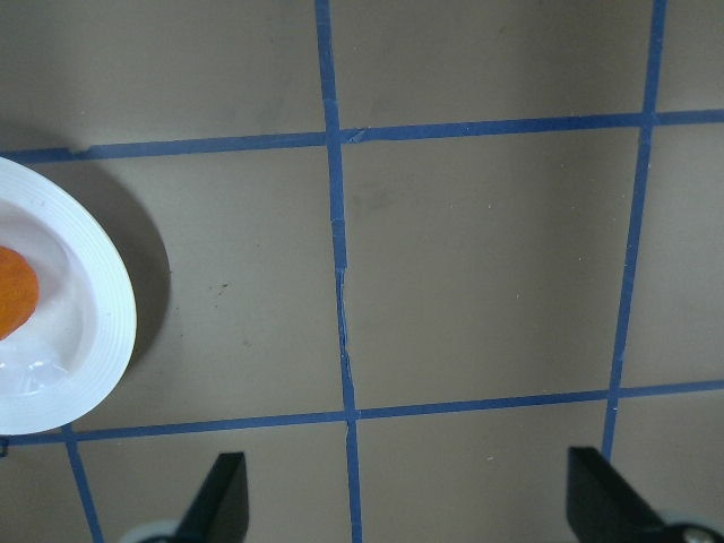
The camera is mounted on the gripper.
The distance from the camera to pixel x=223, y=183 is thirty-nine centimetres.
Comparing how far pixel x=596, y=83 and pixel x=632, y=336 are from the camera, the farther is pixel x=632, y=336.
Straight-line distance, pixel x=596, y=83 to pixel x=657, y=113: six centimetres.
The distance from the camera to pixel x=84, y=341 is forty-one centimetres.
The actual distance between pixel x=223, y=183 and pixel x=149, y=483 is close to twenty-nine centimetres.
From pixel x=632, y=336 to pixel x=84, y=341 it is forty-six centimetres.
